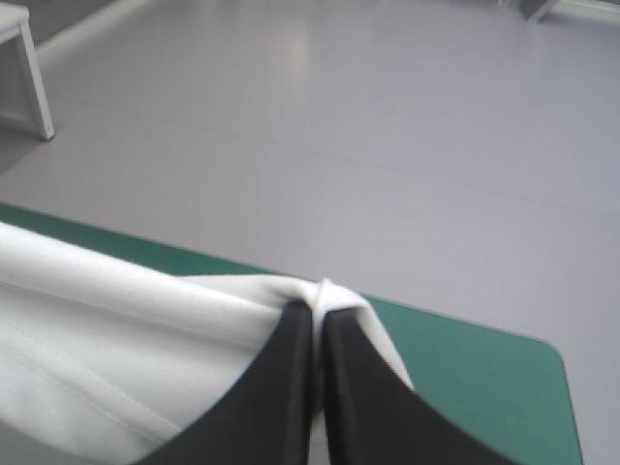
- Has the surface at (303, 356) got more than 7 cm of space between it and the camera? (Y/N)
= Y.
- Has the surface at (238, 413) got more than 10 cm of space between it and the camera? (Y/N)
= N.
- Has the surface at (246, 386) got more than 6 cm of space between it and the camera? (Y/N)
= Y.
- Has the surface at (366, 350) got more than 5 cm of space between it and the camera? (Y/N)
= Y.
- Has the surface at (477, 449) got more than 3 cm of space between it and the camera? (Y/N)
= Y.
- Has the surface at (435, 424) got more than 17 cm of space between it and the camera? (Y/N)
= N.
